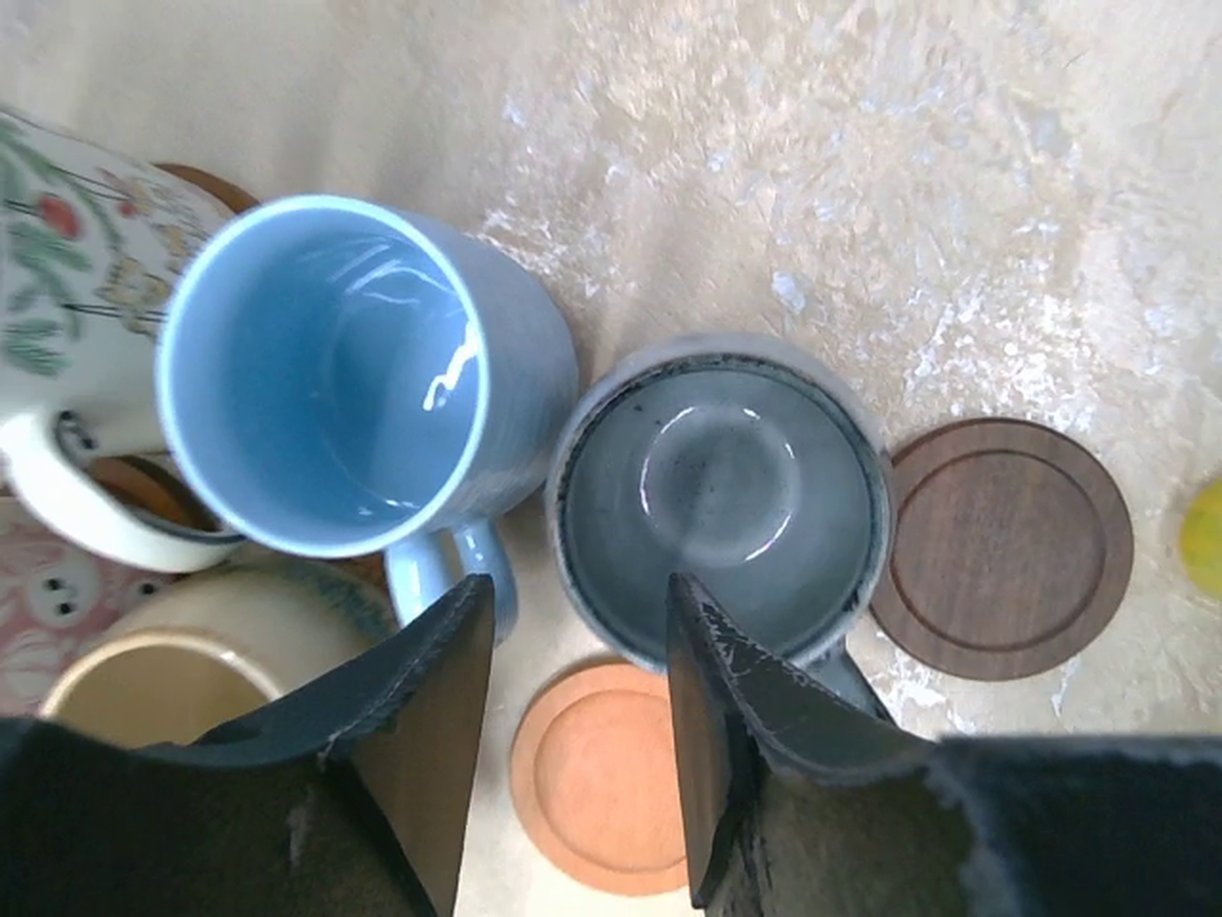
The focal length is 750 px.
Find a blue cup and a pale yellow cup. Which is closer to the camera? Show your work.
Blue cup: pixel (367, 373), depth ~ 26.8 cm
Pale yellow cup: pixel (231, 639), depth ~ 19.4 cm
Compare the depths: 19.4 < 26.8
Answer: pale yellow cup
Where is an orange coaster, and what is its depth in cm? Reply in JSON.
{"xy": [592, 759], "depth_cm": 27.5}
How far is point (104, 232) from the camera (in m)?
0.193
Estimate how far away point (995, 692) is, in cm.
25.9
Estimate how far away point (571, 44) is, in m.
0.263
